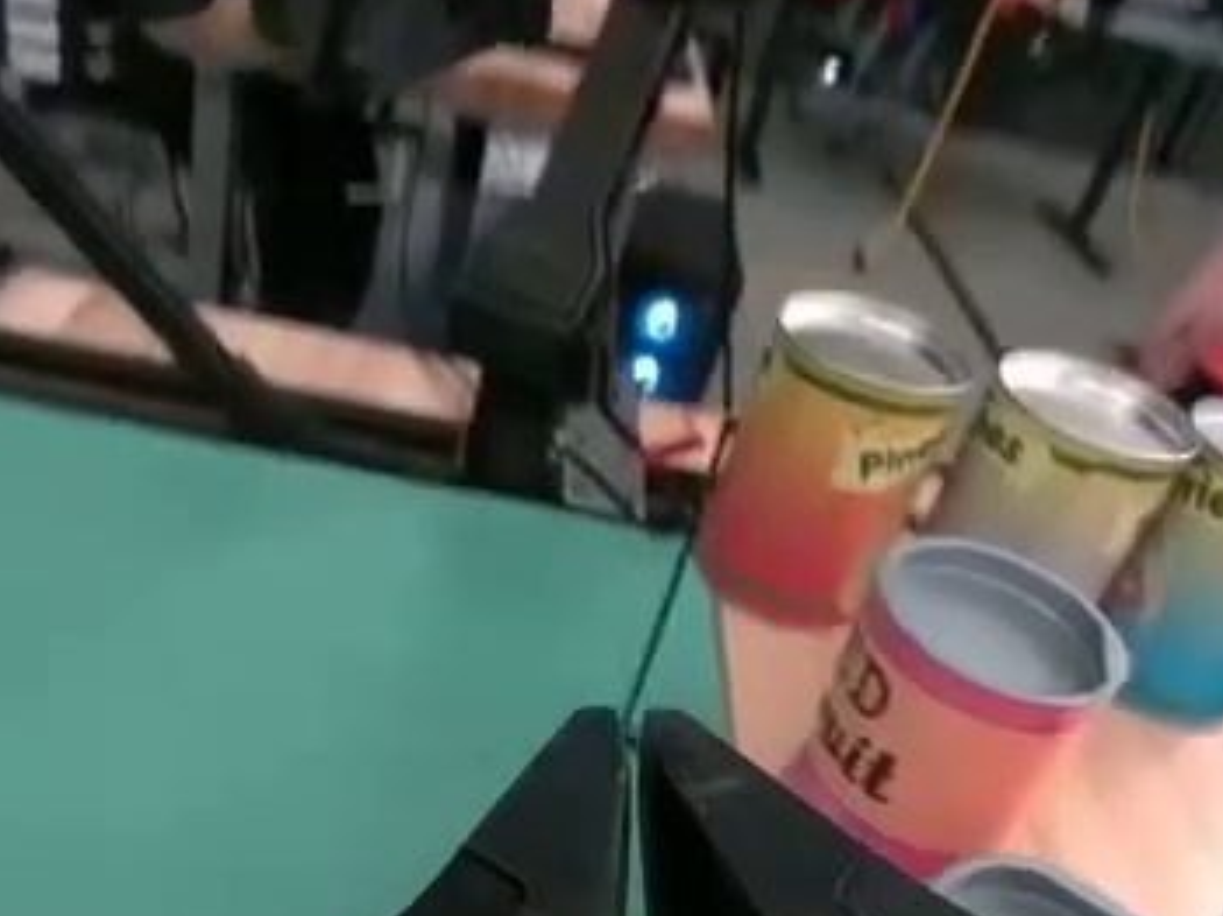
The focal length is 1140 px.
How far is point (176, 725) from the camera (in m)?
0.50
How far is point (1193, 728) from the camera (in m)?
0.40
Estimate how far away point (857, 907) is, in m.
0.07
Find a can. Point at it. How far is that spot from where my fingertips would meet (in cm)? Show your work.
Where the fingertips would meet: at (657, 779), depth ≈ 10.9 cm
Can: at (868, 386), depth ≈ 34.6 cm
Forward = object depth - fingertip depth = 34.6 - 10.9 = 23.7 cm
Right of the fingertips ≈ 8.7 cm
Down from the fingertips ≈ -7.9 cm
Straight-line distance = sqrt(forward^2 + right^2 + down^2) = sqrt(23.7^2 + 8.7^2 + (-7.9)^2) = 26.5 cm
